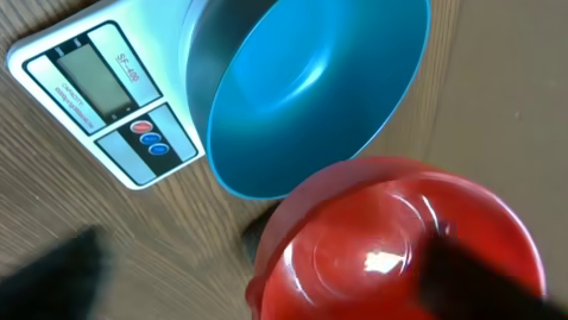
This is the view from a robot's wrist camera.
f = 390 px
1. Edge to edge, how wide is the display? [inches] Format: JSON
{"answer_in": 0.8}
